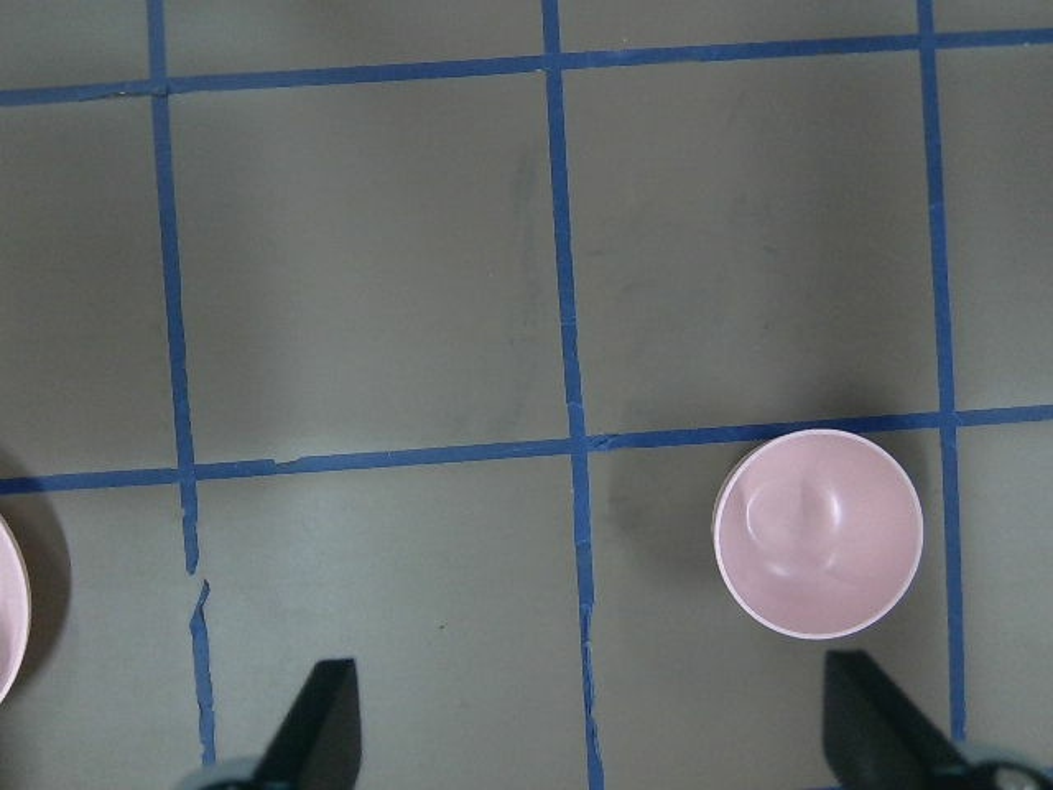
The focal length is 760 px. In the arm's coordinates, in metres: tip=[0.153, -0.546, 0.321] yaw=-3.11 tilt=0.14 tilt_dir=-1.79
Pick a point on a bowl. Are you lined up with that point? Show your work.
Bowl: pixel (816, 514)
Spot straight below the gripper: (537, 504)
Error right in the picture ≈ 0.174 m
Error up in the picture ≈ -0.009 m
Picture right, in the arm's axes = (cos(yaw), sin(yaw)) = (cos(-3.11), sin(-3.11)) = (-1.000, -0.032)
Picture up, in the arm's axes = (-sin(yaw), cos(yaw)) = (0.032, -1.000)
Move = error right · picture right + error up · picture up = 0.174 · (-1.000, -0.032) + (-0.009) · (0.032, -1.000) = (-0.174, 0.003) m
New position = tip + move = (0.153, -0.546) + (-0.174, 0.003) = (-0.021, -0.543) m
Distance to move = √((-0.174)² + 0.003²) = 0.174 m
Lined up (within 0.02 m)? 0.174 ≥ 0.02, so no
